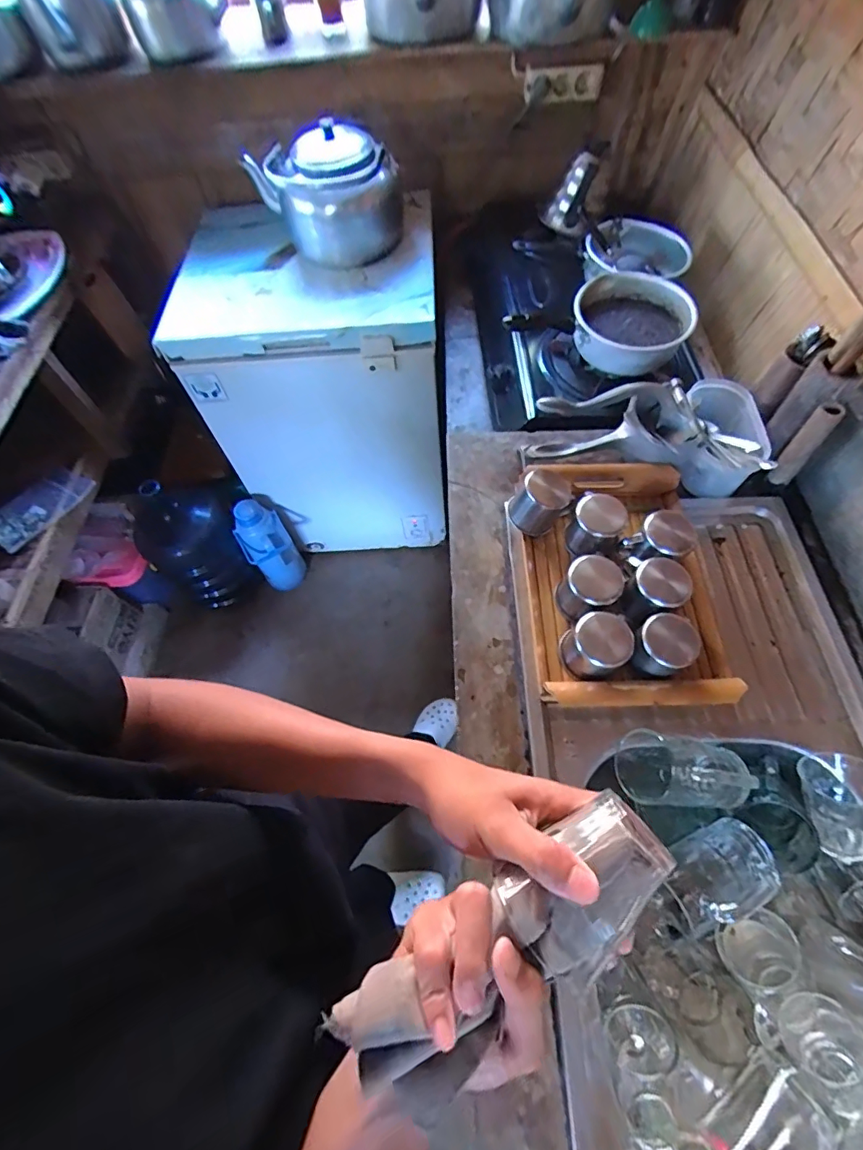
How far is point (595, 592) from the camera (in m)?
0.573
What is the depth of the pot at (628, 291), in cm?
85.8
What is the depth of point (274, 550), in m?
1.487
